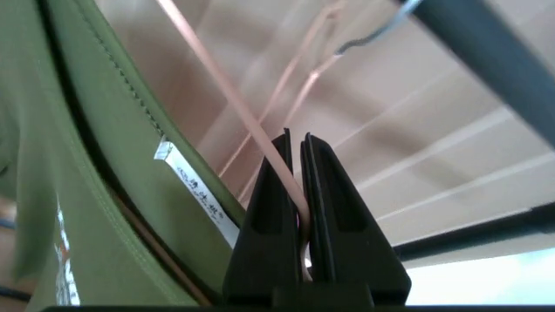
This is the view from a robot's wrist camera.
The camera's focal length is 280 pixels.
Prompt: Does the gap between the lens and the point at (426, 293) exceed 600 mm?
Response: Yes

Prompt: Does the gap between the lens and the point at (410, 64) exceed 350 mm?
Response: Yes

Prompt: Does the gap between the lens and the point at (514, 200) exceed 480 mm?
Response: Yes

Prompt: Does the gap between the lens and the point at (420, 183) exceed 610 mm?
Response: Yes

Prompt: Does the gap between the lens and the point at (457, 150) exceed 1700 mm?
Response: No

